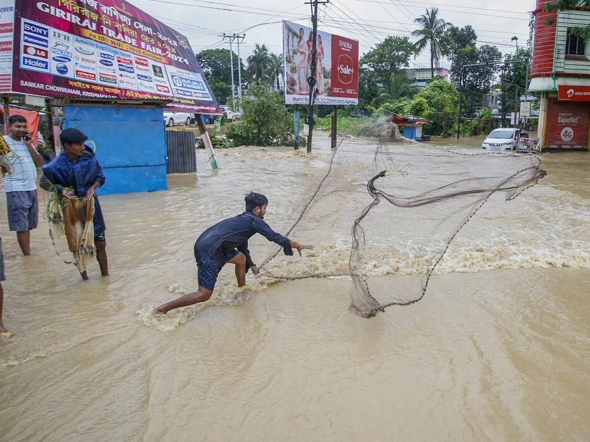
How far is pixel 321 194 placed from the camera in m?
8.13

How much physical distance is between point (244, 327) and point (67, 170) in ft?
7.45

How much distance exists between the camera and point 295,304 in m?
4.51

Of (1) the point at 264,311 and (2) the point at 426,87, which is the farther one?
(2) the point at 426,87

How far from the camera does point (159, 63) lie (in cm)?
1304

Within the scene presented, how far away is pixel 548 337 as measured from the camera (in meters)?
3.93

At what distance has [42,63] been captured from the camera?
9412mm

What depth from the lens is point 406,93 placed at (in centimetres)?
4059

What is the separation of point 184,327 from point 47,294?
166 cm

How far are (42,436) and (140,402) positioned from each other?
1.87 ft

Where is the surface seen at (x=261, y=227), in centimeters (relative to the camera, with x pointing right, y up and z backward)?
(-29, -6, -395)

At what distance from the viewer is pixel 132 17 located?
12453 mm

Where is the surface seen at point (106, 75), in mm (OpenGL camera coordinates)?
(-4565, 3532, -11019)

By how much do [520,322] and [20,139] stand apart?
5540mm

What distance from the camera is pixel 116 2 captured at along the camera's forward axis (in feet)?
38.8

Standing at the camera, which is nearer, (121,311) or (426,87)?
(121,311)

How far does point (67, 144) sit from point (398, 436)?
12.2 ft

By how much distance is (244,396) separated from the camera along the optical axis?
3042 mm

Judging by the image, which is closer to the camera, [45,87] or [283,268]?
[283,268]

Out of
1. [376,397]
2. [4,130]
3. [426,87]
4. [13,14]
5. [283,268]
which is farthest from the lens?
[426,87]

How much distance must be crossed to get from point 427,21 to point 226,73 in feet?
109

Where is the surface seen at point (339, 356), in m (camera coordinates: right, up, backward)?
(0.34, -1.04, -3.53)

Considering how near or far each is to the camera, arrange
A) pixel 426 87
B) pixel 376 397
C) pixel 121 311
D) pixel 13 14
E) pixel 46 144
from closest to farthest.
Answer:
pixel 376 397
pixel 121 311
pixel 13 14
pixel 46 144
pixel 426 87
